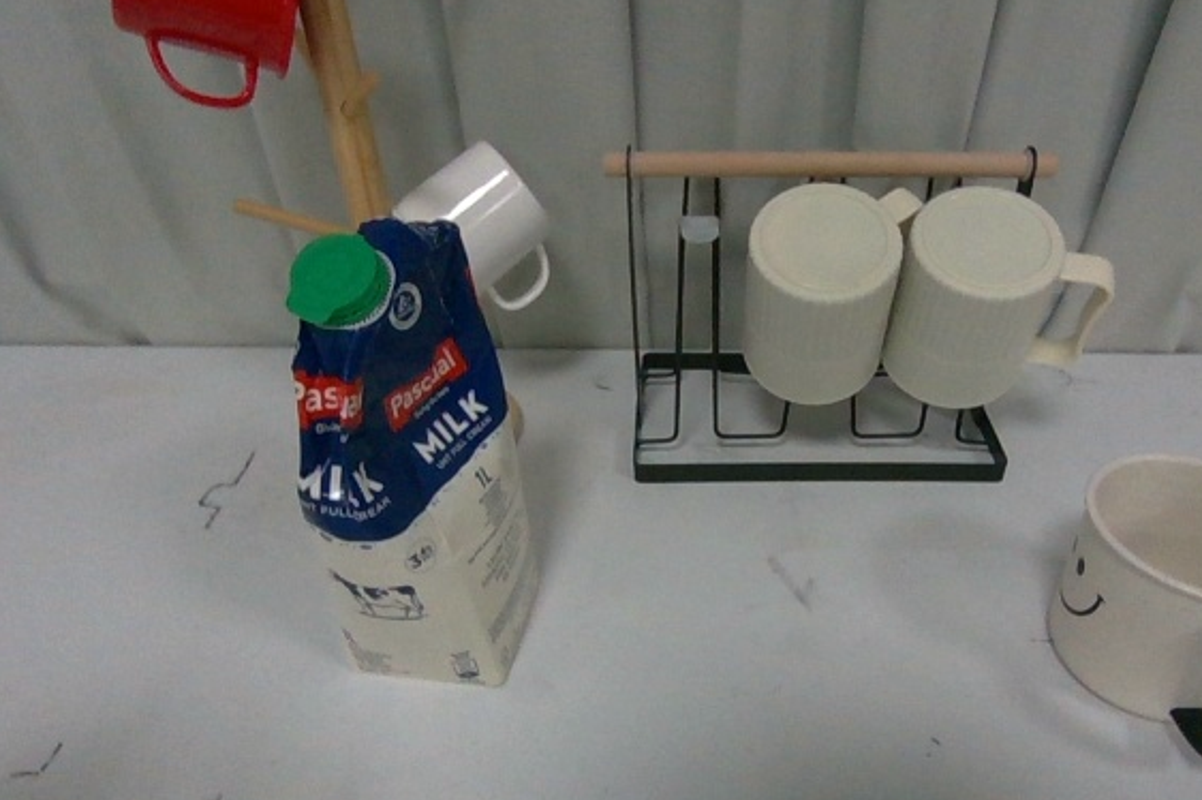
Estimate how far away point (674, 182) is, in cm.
53.5
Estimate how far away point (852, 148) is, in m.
0.519
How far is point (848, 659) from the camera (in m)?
0.411
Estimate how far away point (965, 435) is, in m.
0.534
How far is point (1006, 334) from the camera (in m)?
0.421
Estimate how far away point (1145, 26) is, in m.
0.487
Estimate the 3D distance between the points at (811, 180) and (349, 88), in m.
0.262
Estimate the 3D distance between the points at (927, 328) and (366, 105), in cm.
30.4
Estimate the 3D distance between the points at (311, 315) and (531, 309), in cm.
25.9
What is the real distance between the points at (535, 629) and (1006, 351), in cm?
27.8
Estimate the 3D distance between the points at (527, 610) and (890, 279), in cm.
24.3
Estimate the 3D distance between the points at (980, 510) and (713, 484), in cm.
16.1
